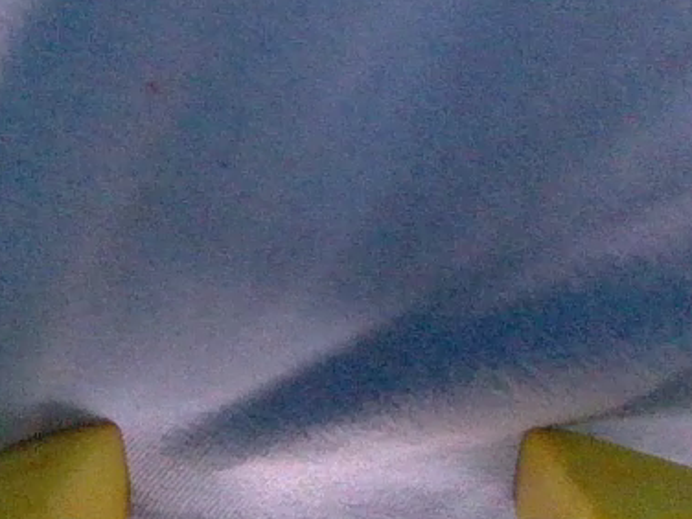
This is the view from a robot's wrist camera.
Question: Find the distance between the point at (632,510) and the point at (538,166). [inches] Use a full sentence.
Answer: The 3D distance between the point at (632,510) and the point at (538,166) comes to 1.8 inches.

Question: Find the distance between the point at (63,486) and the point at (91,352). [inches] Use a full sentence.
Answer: The 3D distance between the point at (63,486) and the point at (91,352) comes to 0.7 inches.

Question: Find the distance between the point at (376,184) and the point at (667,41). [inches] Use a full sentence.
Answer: The 3D distance between the point at (376,184) and the point at (667,41) comes to 1.8 inches.

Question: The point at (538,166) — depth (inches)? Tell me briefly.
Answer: The depth of the point at (538,166) is 4.0 inches.

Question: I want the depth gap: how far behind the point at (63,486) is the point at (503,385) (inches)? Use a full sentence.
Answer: The distance from the camera to the point at (503,385) minus the distance to the point at (63,486) comes out to 1.0 inches.

